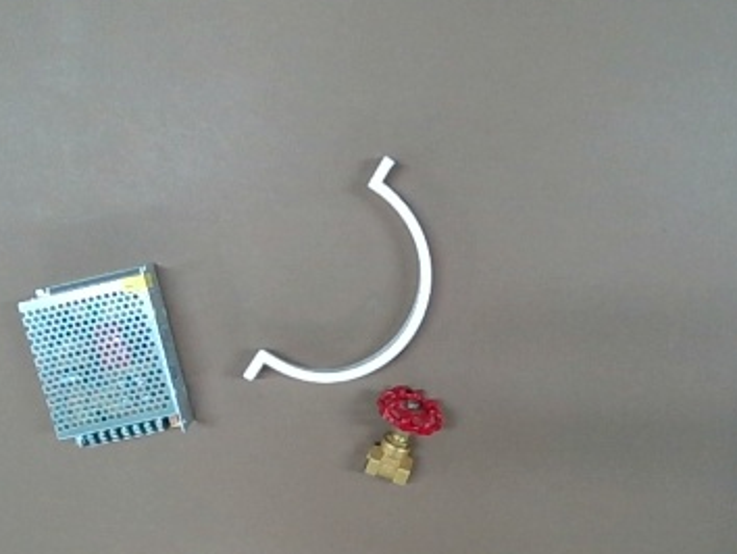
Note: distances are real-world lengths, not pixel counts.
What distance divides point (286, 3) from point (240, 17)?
1.40 inches

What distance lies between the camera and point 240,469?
25.18 inches

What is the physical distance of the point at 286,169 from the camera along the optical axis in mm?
620

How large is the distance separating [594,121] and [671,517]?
0.320m

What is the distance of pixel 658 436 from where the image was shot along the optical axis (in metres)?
0.640

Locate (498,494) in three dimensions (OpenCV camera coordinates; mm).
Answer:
(105, 176, 643)

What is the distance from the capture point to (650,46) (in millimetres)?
615

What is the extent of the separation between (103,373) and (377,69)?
0.307 metres

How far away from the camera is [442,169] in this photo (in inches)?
24.45

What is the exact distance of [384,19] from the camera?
2.007 feet

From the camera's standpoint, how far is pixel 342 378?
24.10 inches

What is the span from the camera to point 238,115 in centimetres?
61.7

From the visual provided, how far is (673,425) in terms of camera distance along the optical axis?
2.097ft

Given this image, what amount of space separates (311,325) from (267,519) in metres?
0.164

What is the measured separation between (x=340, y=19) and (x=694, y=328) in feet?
1.173

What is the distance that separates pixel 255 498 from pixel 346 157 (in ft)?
0.922

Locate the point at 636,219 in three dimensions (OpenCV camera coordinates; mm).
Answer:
(203, -43, 626)

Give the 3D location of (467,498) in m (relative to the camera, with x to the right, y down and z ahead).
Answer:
(0.080, 0.179, 0.643)
